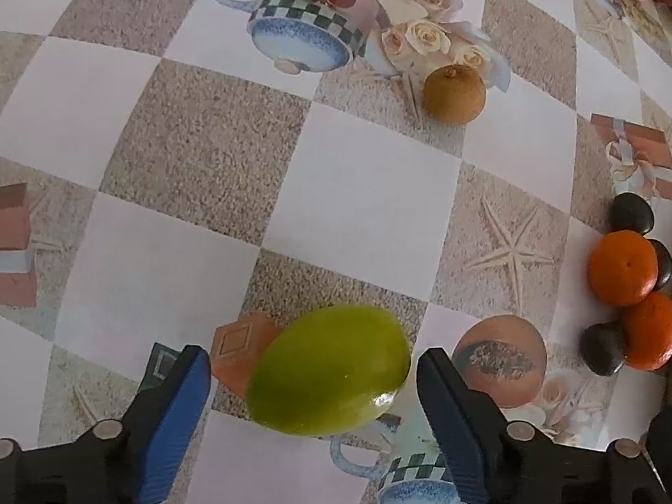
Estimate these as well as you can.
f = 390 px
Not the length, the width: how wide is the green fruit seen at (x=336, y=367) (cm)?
5.2
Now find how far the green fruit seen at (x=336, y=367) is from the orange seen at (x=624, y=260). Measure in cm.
14.2
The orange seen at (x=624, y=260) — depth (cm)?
13.7
